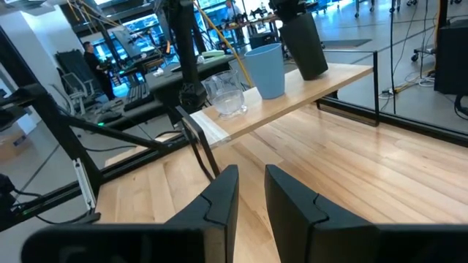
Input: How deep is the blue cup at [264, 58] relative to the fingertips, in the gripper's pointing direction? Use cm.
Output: 40.2
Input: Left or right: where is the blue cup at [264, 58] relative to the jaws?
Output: right
